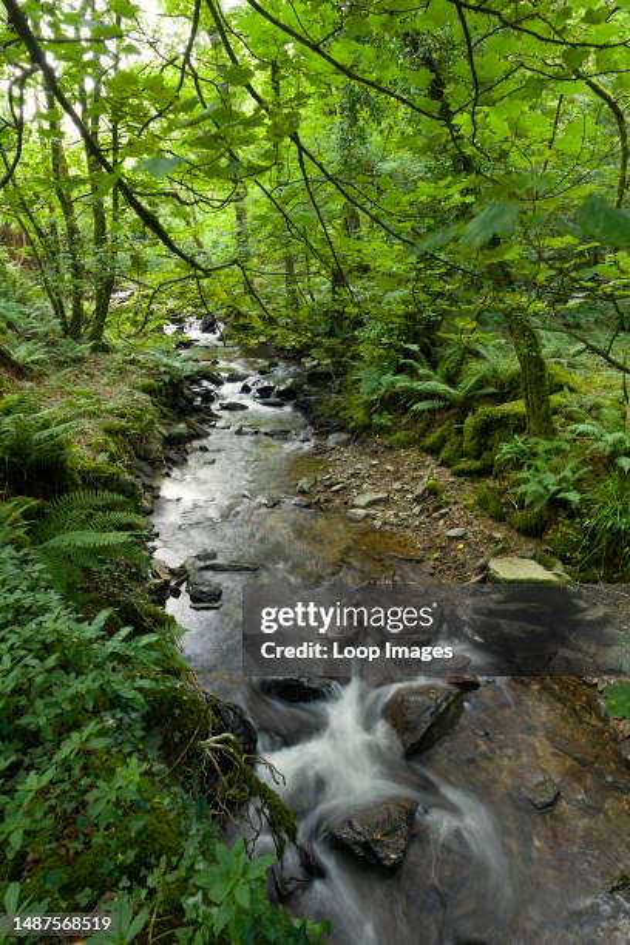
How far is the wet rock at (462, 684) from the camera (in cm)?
489.8
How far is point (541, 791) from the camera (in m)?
3.947
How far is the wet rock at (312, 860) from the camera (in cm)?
358.6
